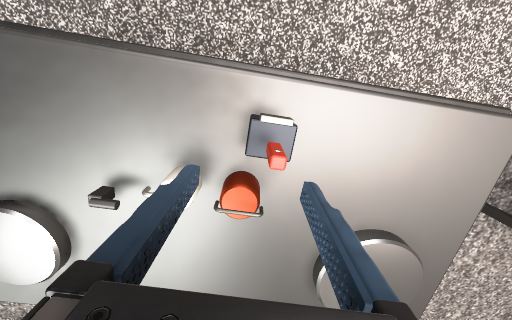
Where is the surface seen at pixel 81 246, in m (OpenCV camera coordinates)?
(-0.559, 0.277, 0.679)

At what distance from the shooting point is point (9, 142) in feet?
1.867

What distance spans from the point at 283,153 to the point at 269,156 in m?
0.024

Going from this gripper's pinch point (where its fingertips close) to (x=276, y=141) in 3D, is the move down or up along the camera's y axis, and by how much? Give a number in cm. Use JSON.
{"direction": "up", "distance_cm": 6.0}

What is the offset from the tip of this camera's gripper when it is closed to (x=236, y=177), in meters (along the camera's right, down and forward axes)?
(-0.048, 0.028, 0.392)

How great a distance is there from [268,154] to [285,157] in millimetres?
43

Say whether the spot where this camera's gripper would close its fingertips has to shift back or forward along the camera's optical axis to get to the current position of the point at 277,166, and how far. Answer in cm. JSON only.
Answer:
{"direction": "forward", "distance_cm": 17.4}

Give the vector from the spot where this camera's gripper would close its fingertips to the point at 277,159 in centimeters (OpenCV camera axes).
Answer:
(3.8, -1.9, 17.0)

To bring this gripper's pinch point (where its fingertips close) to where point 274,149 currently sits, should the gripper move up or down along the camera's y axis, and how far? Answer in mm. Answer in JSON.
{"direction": "up", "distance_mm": 36}

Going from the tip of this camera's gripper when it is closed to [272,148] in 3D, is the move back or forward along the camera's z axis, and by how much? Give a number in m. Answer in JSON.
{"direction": "forward", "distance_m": 0.206}

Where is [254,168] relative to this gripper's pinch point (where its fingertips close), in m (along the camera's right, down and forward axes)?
(0.000, 0.006, 0.433)

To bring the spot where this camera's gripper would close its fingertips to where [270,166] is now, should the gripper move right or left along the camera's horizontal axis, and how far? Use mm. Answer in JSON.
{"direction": "right", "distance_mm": 27}

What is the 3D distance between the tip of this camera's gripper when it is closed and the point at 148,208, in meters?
0.081

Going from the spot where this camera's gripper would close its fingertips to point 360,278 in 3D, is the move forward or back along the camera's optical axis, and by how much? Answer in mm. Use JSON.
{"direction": "back", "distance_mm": 85}

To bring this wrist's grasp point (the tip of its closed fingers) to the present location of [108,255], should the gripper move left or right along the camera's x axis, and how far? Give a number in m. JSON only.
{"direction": "left", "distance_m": 0.047}

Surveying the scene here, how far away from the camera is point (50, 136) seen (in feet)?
1.854

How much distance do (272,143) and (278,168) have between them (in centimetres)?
8.0

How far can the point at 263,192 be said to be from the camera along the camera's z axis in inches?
24.60

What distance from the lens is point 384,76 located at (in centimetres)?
127.6

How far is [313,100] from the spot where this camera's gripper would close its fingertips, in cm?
43.9
